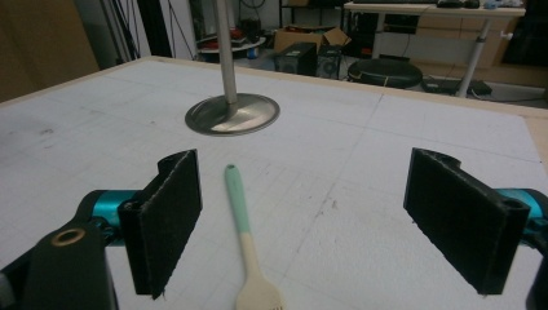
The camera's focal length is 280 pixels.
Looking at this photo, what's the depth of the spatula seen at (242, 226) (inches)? Depth: 9.9 in.
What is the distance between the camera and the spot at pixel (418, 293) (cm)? I'd say 19.7 cm.
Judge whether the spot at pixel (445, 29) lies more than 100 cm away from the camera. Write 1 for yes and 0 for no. 1
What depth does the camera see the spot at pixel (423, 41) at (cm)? 205.8 cm from the camera.
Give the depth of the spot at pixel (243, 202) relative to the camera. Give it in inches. Estimated at 10.9 in.
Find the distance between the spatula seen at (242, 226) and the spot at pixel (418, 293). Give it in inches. Best guess: 5.7 in.
